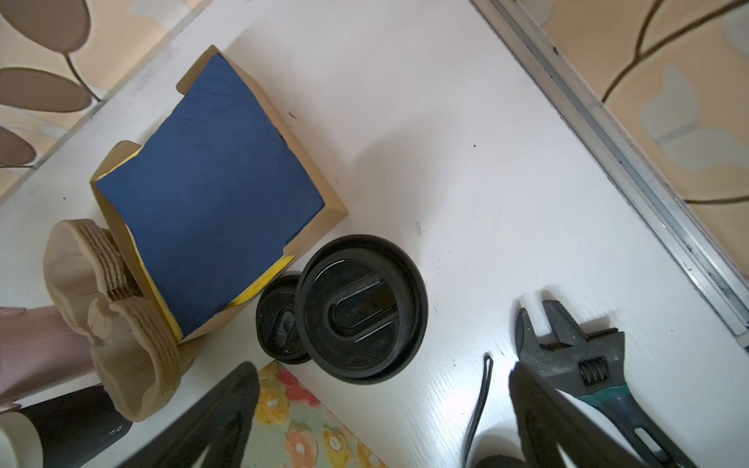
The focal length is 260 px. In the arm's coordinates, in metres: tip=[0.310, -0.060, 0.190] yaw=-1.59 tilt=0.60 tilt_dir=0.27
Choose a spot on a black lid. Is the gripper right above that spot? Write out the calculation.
Black lid: at (360, 291)
Spot straight below the gripper: (400, 333)
Error right in the image ≈ -0.024 m
Error up in the image ≈ 0.021 m
Image right, in the arm's axes = (cos(yaw), sin(yaw)) = (cos(-1.59), sin(-1.59)) = (-0.019, -1.000)
Image up, in the arm's axes = (-sin(yaw), cos(yaw)) = (1.000, -0.019)
Move = error right * image right + error up * image up = -0.024 * (-0.019, -1.000) + 0.021 * (1.000, -0.019) = (0.021, 0.024) m
New position = tip + move = (0.310, -0.060) + (0.021, 0.024) = (0.331, -0.036) m
Distance to move = sqrt(0.021^2 + 0.024^2) = 0.032 m
Lined up (within 0.02 m)? 0.032 >= 0.02, so no
